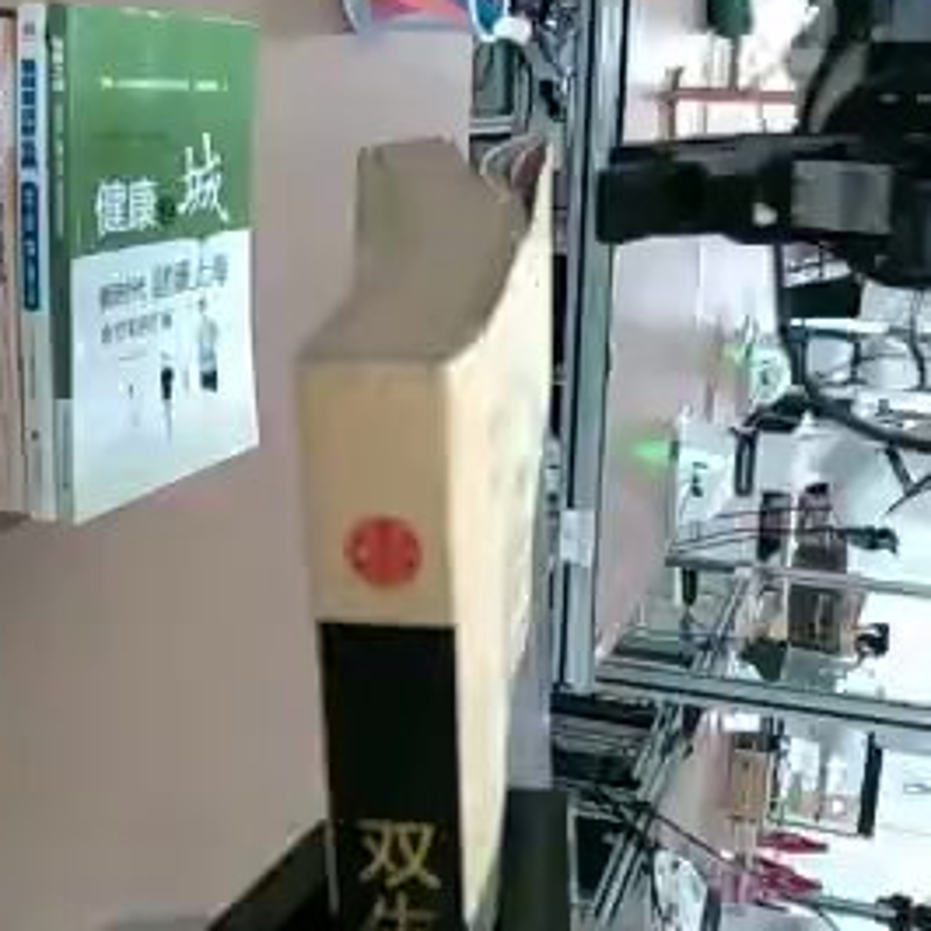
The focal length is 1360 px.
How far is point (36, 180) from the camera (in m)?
0.598
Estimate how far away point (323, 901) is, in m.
0.125
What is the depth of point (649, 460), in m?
2.274
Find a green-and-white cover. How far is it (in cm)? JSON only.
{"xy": [148, 85], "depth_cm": 64.7}
